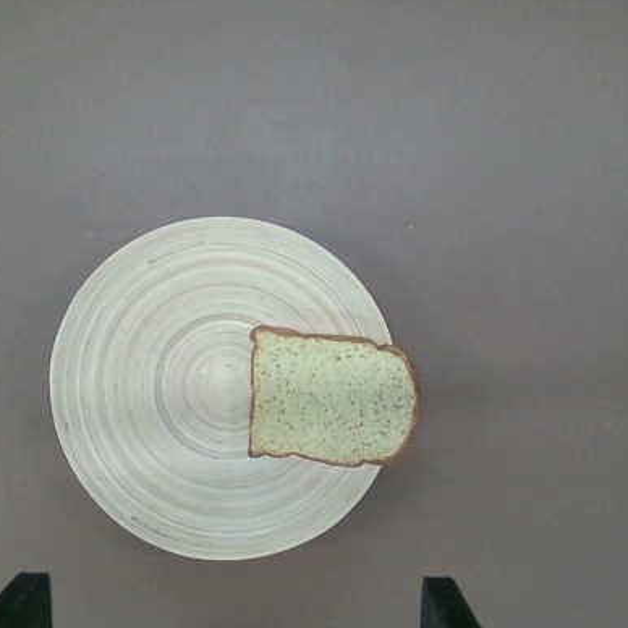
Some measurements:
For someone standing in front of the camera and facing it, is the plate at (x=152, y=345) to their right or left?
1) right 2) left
1
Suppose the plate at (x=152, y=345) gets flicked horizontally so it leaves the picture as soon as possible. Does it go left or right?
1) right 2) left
2
